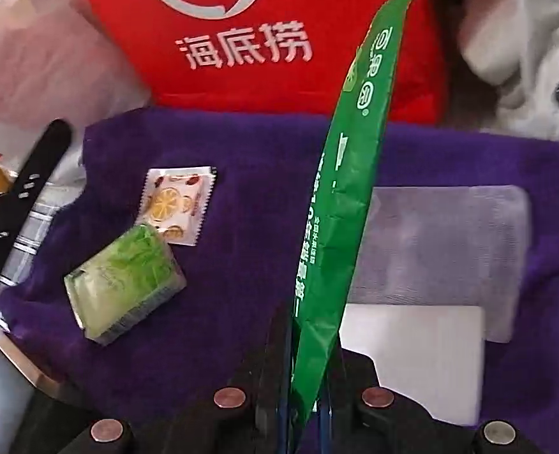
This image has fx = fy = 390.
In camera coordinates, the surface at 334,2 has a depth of 176 millimeters.
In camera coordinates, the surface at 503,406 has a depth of 138 millimeters.
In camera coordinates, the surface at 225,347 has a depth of 215 millimeters.
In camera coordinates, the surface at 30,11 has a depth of 250 millimeters.
